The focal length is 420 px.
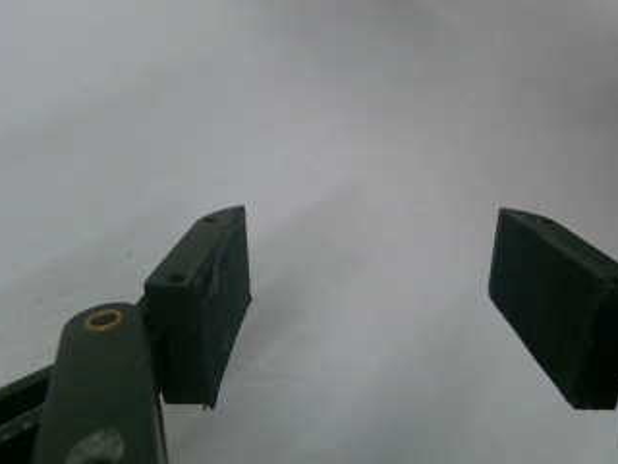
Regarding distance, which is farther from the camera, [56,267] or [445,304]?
[445,304]

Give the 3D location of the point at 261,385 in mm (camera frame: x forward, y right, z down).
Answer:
(131, -15, 48)

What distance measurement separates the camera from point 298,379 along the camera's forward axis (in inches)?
5.30

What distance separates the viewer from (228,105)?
17.1cm

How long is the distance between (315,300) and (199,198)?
0.055 meters

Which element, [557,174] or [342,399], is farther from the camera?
[557,174]

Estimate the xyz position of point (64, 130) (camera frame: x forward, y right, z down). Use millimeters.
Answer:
(149, -85, -35)

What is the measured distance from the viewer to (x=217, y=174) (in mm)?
157

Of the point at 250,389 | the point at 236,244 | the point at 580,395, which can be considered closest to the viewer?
the point at 580,395

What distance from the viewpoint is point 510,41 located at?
0.241 m

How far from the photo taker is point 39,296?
0.126m

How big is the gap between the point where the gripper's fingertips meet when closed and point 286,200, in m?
0.056

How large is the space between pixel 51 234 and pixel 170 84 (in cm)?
7.3

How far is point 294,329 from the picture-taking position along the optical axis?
141 millimetres

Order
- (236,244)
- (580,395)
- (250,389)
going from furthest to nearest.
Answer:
(250,389)
(236,244)
(580,395)

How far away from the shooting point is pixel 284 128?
0.173 metres

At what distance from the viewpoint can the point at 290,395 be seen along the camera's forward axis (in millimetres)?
132

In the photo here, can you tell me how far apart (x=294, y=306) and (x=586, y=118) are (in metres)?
0.205

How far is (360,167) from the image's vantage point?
0.176 metres

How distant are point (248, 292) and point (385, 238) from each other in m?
0.072

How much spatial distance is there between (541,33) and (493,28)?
0.039 meters

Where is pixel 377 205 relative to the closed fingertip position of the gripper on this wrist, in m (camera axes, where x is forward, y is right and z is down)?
(0.059, 0.013, -0.013)

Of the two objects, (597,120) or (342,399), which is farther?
(597,120)

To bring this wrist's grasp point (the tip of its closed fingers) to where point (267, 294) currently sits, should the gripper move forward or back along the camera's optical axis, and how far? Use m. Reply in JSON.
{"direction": "forward", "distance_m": 0.032}

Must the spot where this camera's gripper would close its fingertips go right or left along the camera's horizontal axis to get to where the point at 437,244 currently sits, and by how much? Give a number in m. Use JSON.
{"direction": "right", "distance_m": 0.037}

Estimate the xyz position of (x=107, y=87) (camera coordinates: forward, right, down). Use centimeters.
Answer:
(16.0, -7.5, -5.4)

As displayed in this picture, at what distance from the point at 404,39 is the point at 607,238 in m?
0.142
